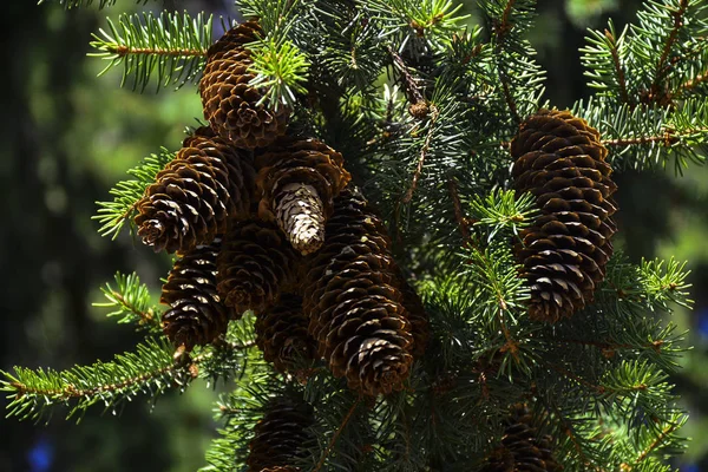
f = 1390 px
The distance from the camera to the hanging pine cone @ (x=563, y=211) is 0.653 metres.
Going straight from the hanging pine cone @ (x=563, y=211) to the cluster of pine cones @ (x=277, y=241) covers 0.136 metres.
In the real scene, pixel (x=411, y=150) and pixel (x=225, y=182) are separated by 0.095 metres, point to point.
